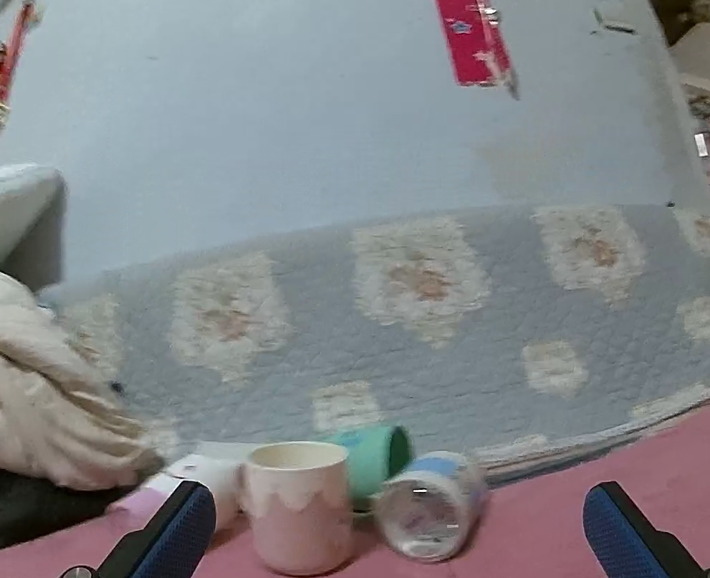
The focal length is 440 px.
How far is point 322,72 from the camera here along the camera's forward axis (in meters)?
0.78

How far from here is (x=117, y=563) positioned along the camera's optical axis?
0.218 ft

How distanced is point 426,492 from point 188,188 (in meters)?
0.68

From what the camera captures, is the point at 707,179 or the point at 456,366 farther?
the point at 707,179

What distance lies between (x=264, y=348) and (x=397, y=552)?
36.6cm

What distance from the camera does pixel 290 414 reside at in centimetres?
57.4

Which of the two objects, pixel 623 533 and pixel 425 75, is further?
pixel 425 75

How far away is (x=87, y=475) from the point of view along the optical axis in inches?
15.90

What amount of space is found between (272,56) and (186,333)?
561mm

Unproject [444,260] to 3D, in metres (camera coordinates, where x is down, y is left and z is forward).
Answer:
(-0.043, -0.130, 0.636)

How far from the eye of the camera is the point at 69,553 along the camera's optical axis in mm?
293

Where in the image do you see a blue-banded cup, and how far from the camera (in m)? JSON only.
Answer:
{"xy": [430, 508], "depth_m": 0.319}

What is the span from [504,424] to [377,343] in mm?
204

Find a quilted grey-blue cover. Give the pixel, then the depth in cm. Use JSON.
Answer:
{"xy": [438, 332], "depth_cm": 60.0}

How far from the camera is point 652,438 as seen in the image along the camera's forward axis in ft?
1.43

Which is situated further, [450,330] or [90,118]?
[90,118]

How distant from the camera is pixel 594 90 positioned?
0.75m

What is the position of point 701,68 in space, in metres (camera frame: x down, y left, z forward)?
(-1.494, -2.041, 1.846)

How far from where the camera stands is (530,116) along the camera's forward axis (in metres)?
0.75

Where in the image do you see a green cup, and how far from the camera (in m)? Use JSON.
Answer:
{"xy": [380, 454], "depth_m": 0.397}
